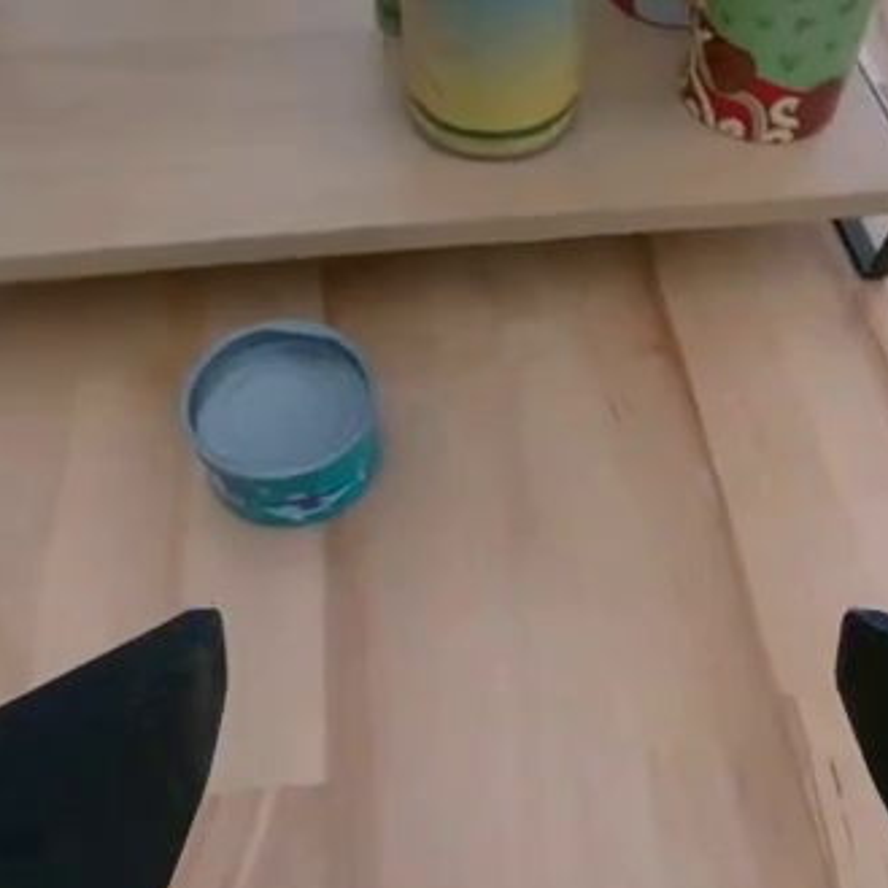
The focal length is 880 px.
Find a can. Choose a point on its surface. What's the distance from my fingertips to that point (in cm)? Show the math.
Where the fingertips would meet: at (546, 642), depth ~ 10.9 cm
Can: at (282, 408), depth ~ 29.1 cm
Forward = object depth - fingertip depth = 29.1 - 10.9 = 18.2 cm
Right of the fingertips ~ -7.0 cm
Down from the fingertips ~ -4.6 cm
Total distance = sqrt(forward**2 + right**2 + down**2) = sqrt(18.2**2 + (-7.0)**2 + (-4.6)**2) = 20.0 cm
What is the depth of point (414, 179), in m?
0.323
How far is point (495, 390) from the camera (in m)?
0.330
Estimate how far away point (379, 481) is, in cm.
30.9
